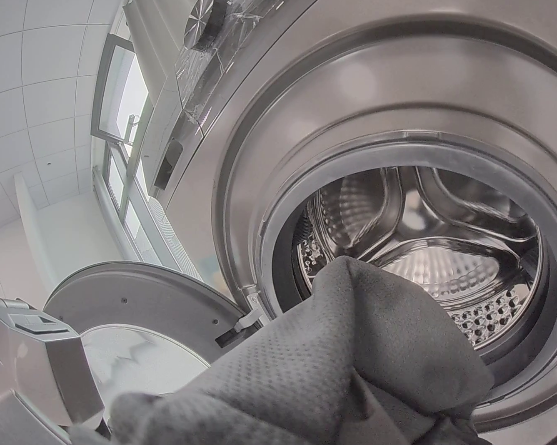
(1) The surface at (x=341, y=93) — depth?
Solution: About 13.3 centimeters.
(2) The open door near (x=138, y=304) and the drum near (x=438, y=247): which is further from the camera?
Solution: The drum.
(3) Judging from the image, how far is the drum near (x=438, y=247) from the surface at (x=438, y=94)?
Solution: About 38.8 centimeters.
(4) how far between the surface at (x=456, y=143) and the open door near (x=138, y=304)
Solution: About 37.8 centimeters.
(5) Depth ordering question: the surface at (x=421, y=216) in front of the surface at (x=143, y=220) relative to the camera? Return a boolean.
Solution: True
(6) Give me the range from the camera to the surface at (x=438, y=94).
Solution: About 9.7 centimeters.
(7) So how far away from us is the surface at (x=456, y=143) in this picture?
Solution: About 9.9 centimeters.
